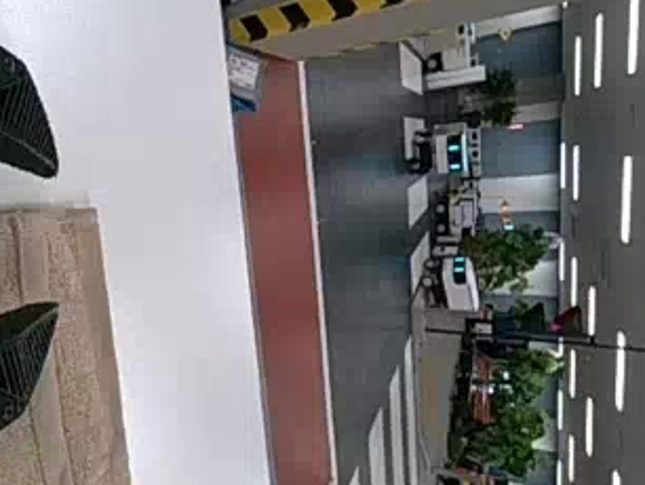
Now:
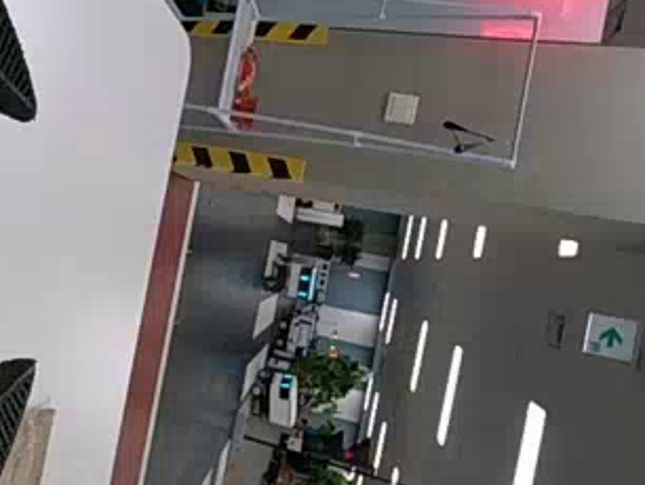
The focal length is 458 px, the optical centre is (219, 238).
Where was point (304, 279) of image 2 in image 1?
[453, 149]
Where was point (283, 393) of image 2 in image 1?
[459, 278]
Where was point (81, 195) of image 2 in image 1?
out of view
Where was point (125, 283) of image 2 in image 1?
[179, 14]
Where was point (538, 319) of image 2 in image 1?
out of view
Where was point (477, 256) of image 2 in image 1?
out of view
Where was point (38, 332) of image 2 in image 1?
[0, 29]
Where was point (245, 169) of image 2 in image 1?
[350, 9]
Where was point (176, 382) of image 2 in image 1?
[336, 285]
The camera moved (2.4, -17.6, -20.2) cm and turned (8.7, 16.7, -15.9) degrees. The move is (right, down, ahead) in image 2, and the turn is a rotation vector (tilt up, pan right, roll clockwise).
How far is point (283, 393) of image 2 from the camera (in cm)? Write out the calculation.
In image 1: (459, 278)
Lens distortion: small
With the camera's turn undone = (459, 278) rotated by (-8.7, -16.7, 15.9) degrees = (286, 385)
Disparity in y = 385 − 393 = -8 px, too small to triangulate
Depth ≈ 702.8 cm
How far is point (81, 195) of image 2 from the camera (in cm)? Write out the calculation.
In image 1: out of view, so can't triangulate
Depth ≈ 40.8 cm
